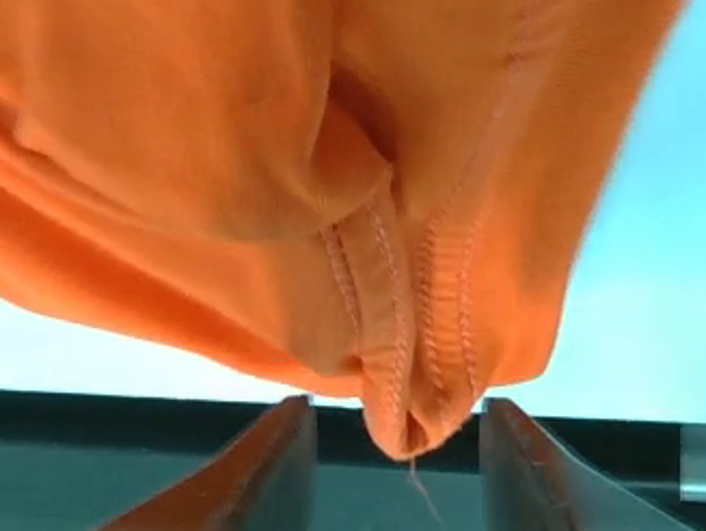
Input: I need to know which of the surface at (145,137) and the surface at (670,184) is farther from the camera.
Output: The surface at (670,184).
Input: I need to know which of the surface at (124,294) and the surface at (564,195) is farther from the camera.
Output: The surface at (124,294).
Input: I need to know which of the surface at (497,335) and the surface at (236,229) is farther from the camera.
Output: The surface at (497,335).
